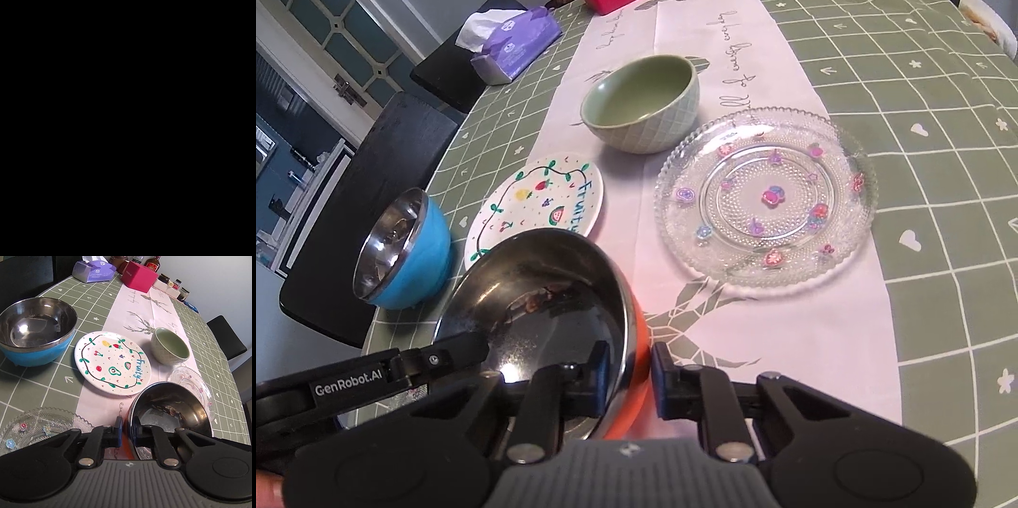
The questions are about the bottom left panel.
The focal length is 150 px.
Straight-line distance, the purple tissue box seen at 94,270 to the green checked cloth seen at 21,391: forty-eight centimetres.
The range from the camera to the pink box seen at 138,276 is fifty-two centimetres.
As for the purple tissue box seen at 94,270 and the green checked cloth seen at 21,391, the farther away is the purple tissue box.
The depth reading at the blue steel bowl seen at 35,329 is nineteen centimetres.
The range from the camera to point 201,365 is forty-four centimetres.
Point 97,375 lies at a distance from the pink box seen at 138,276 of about fifty-five centimetres.
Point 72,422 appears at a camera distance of nineteen centimetres.
